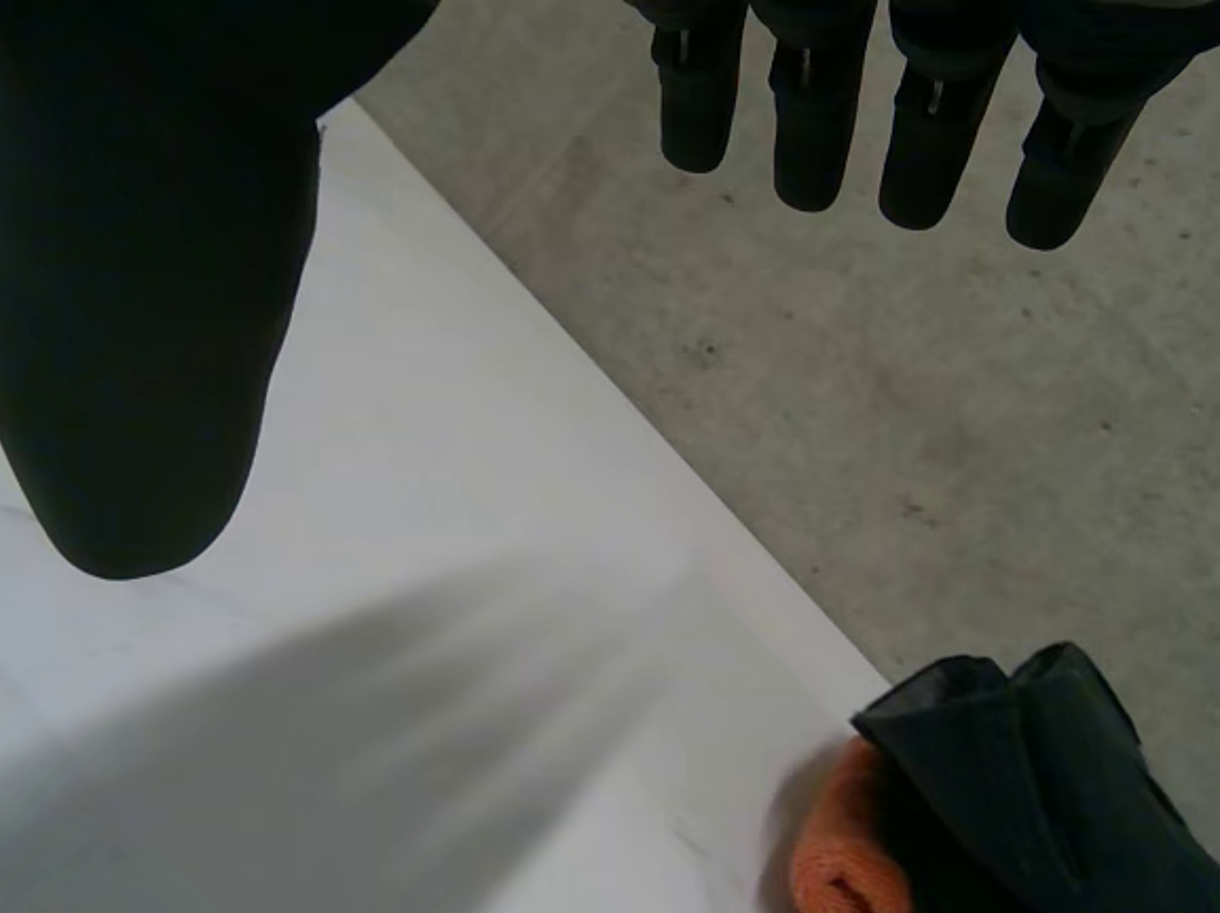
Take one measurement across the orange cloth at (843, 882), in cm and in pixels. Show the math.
Real size ≈ 3.9 cm
Edge pixels: (791, 891), (904, 873)
Size in pixels = √((904 − 791)² + (891 − 873)²) = 114 px
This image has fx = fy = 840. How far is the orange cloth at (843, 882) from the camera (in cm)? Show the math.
Distance from the camera = focal length × real size / size in pixels = 840 × 3.9 / 114 = 28.7 cm
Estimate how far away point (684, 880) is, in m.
0.284
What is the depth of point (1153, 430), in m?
0.584
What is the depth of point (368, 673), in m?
0.246
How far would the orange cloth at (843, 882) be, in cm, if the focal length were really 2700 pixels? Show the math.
Distance from the camera = focal length × real size / size in pixels = 2700 × 3.9 / 114 = 92.4 cm
